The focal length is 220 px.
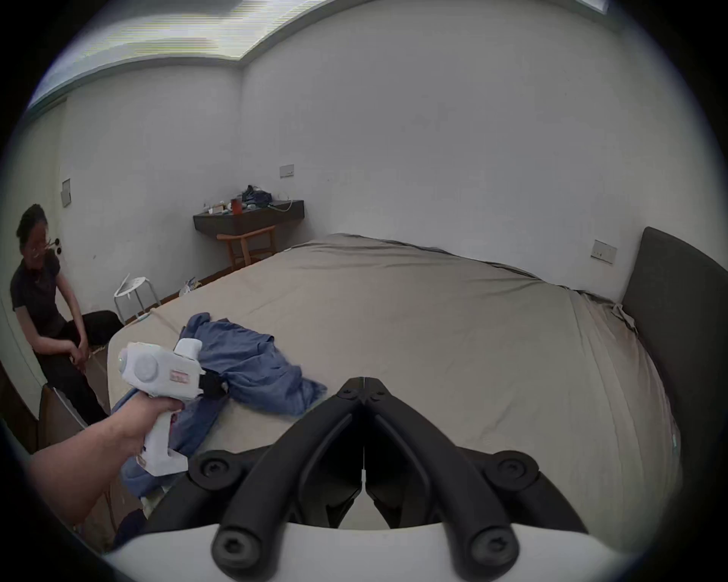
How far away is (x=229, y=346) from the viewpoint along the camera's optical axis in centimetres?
47.2

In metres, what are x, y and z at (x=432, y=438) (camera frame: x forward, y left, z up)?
(0.060, -0.023, -0.050)

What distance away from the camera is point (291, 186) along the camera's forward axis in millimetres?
1544

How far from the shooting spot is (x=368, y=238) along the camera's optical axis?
136.0cm

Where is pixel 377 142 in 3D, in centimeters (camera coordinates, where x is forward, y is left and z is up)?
(106.9, -8.2, 87.5)

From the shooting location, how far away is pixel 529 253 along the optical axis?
0.909 metres

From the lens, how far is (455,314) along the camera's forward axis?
641mm

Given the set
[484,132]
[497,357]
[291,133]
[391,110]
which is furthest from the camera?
[291,133]

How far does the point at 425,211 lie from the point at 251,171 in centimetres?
170.7

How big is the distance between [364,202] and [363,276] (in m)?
0.658

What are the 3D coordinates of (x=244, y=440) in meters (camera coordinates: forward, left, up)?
(0.285, 0.211, -0.265)

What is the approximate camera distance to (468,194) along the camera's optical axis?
3.161 ft

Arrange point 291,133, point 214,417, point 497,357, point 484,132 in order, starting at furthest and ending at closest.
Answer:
point 291,133 > point 484,132 > point 497,357 > point 214,417

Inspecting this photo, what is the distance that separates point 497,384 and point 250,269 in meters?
1.066

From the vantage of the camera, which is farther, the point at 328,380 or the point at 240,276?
the point at 240,276

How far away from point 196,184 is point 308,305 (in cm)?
184.9

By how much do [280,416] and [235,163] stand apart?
2.292m

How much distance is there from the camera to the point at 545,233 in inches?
32.18

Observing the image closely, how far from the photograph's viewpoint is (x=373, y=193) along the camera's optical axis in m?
1.240

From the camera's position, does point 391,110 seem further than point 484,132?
Yes

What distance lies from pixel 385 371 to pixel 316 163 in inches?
57.30

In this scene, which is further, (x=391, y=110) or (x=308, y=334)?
(x=391, y=110)

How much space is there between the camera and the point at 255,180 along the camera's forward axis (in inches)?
67.65
